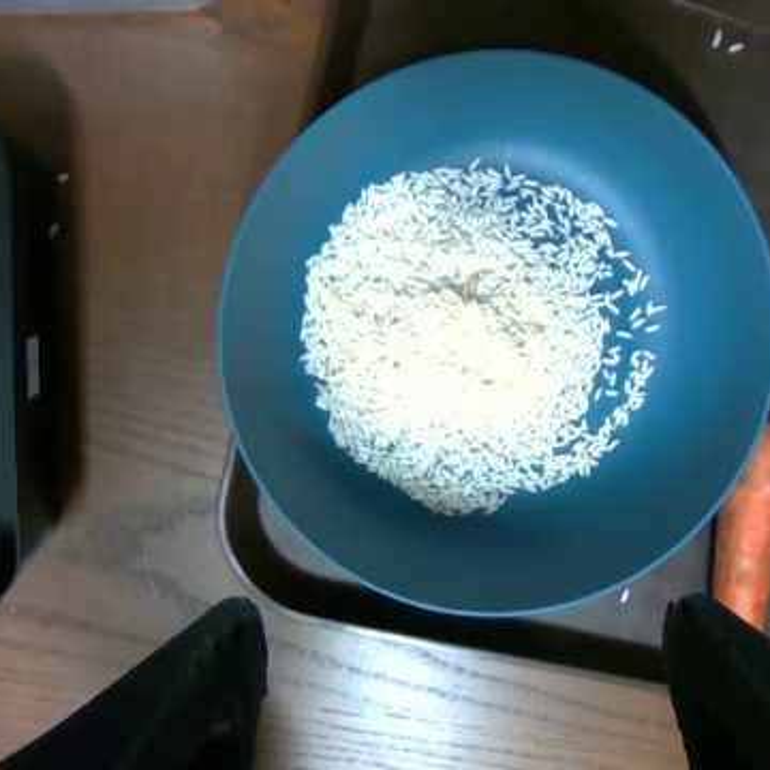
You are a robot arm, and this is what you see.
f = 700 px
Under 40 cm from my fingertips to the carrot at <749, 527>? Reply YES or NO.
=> YES
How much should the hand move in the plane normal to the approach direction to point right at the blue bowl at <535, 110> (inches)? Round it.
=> 1 in to the right, then 2 in up
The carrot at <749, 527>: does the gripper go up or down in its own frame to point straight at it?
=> down
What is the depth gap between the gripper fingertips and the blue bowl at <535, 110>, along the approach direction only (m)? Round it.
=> 0.21 m
